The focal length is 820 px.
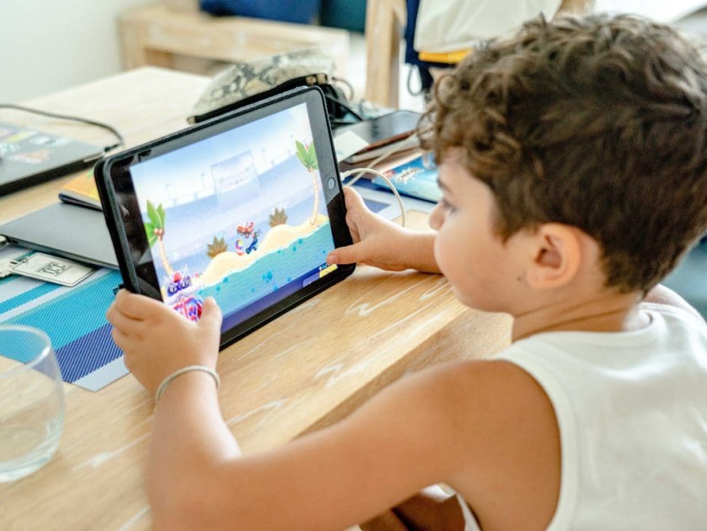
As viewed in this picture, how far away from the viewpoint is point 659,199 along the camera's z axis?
66 cm

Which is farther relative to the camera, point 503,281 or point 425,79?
point 425,79

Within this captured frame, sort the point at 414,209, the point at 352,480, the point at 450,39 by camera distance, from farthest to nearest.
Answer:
the point at 450,39
the point at 414,209
the point at 352,480

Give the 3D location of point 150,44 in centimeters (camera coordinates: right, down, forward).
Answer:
(-82, -90, 335)

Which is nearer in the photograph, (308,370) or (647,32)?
(647,32)

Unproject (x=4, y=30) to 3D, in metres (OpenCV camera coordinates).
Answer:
(-1.31, -0.88, 3.10)

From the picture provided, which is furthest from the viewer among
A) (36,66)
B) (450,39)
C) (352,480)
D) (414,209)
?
(36,66)

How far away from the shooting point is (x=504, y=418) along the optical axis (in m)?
0.65

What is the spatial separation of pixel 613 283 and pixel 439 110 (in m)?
0.22

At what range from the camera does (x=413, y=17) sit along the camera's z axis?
2.38 m

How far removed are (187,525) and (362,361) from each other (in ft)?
0.84

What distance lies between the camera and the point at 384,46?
2.59 metres

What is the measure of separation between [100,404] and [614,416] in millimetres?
462

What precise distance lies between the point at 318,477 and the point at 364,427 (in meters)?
0.05

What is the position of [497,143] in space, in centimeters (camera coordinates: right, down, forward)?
(12, -10, 66)

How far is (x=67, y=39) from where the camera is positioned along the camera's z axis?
3.29 metres

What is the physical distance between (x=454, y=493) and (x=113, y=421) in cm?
42

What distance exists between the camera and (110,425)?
742 mm

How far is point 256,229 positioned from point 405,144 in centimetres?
53

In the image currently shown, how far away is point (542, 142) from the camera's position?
64 cm

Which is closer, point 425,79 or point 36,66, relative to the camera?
point 425,79

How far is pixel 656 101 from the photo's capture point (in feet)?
2.06

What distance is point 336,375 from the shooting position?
800 mm
